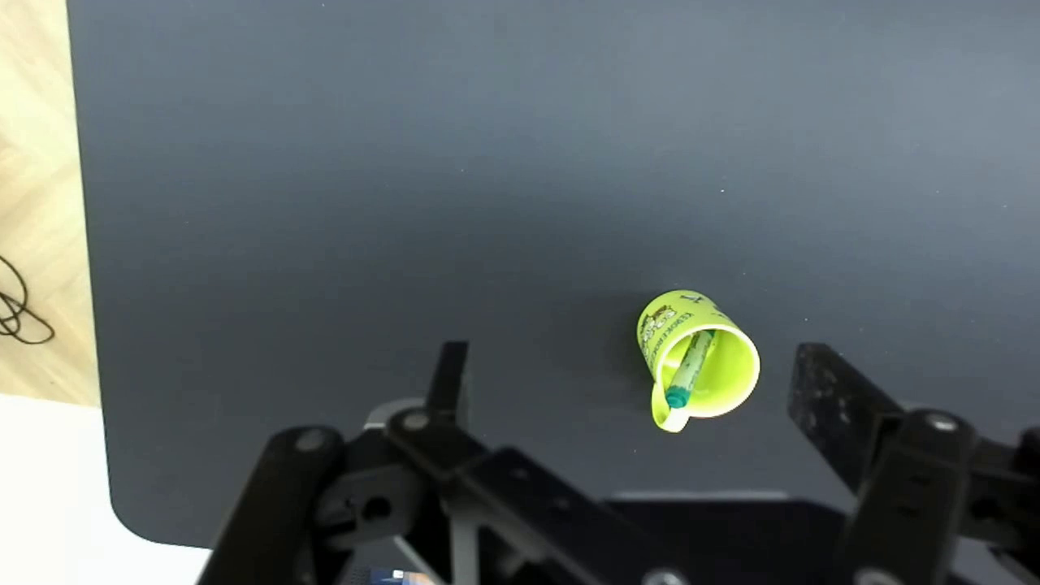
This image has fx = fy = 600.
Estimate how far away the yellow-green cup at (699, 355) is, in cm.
55.3
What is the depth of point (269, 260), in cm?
56.4
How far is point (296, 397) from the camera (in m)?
0.610
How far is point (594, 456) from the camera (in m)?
0.639
